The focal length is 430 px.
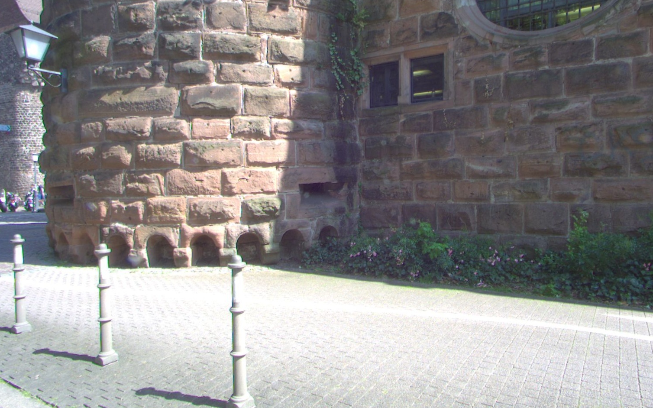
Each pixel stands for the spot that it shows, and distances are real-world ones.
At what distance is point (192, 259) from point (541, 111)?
5.95 metres

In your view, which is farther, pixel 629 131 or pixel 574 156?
pixel 574 156

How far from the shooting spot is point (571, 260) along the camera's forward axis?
613cm

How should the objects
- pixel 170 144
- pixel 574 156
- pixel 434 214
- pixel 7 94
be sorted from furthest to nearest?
pixel 7 94
pixel 434 214
pixel 170 144
pixel 574 156

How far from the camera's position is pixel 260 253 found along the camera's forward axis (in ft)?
24.7

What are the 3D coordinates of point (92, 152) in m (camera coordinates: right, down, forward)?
(-3.82, -0.82, 7.16)

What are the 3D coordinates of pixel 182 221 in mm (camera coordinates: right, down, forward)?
(-2283, 275, 6913)

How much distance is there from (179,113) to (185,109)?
13 cm

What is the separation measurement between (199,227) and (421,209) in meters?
3.73

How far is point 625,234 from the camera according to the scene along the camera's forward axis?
5.70m

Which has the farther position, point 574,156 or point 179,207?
point 179,207

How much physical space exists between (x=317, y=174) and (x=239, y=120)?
5.19 feet

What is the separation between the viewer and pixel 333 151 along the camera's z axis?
757cm

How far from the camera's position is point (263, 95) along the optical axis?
6.97 meters

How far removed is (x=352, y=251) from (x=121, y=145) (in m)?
4.24

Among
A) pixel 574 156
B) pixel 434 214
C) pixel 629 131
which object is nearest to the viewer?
pixel 629 131

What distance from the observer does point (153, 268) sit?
702 cm

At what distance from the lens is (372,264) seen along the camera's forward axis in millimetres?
6608

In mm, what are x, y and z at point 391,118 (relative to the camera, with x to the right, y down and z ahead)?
(1188, -1489, 7661)

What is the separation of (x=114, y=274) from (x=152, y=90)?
9.17ft

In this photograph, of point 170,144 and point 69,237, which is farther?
point 69,237

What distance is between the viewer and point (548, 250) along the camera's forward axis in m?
6.32

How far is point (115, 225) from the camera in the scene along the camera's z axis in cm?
712
